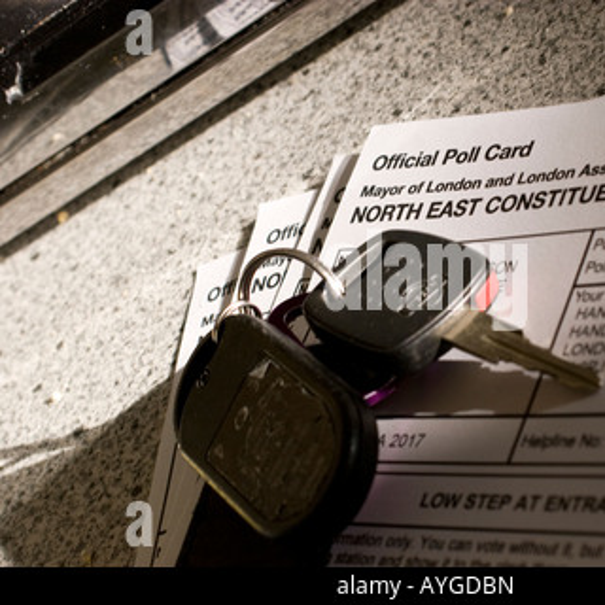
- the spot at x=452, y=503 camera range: 31.8 centimeters
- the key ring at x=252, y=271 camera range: 35.6 centimeters
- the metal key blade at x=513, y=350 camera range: 31.1 centimeters
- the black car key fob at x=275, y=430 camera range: 31.8 centimeters
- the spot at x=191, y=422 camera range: 33.8 centimeters
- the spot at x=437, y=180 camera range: 37.9 centimeters
